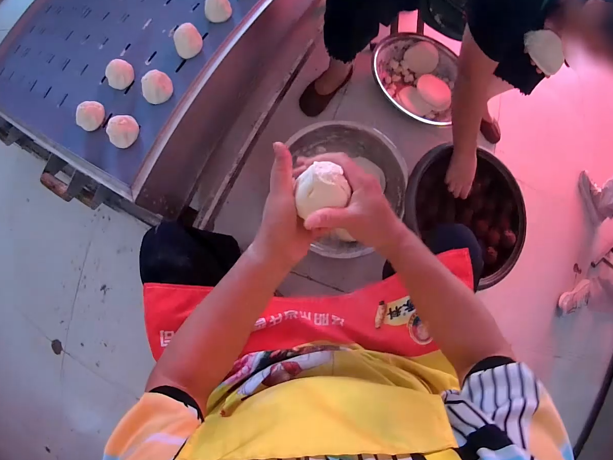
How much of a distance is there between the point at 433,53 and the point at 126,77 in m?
1.008

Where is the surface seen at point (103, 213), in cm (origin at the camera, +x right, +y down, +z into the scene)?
(-63.4, -4.7, 83.1)

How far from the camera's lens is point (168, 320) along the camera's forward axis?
44.3cm

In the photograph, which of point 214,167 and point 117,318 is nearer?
point 214,167

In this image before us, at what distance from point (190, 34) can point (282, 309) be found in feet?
1.926

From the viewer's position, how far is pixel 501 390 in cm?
25.3

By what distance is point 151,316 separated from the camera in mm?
439

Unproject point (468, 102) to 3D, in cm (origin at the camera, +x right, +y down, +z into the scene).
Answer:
(38.8, -30.4, 63.7)

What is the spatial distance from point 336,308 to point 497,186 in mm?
713

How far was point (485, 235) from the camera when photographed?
858 millimetres

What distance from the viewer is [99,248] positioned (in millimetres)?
809

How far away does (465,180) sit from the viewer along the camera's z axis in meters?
0.781

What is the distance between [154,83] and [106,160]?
0.582 ft

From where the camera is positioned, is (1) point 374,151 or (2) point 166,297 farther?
(1) point 374,151

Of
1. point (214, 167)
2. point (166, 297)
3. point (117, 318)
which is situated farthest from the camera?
point (117, 318)

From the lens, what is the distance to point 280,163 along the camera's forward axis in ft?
1.093

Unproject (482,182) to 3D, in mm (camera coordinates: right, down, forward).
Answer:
(574, -154, 902)

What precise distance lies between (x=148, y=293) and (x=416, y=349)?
440 millimetres

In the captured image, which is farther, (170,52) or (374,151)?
(374,151)

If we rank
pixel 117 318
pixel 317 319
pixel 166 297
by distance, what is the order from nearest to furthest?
1. pixel 166 297
2. pixel 317 319
3. pixel 117 318

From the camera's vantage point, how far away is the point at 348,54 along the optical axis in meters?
0.712

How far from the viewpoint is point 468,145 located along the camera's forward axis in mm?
720

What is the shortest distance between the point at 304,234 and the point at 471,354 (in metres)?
0.249
